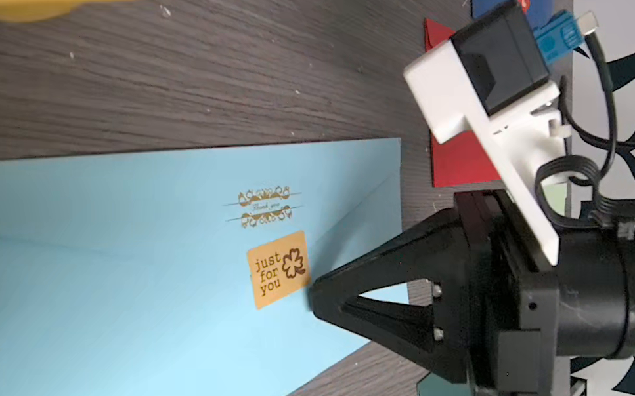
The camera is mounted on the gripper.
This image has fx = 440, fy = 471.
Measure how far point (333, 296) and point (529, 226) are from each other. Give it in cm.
9.1 centimetres

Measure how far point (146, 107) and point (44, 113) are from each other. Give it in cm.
3.3 centimetres

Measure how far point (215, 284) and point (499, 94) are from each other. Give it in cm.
12.9 centimetres

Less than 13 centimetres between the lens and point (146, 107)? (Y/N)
N

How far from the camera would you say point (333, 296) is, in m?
0.208 metres

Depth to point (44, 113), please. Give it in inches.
5.5 inches

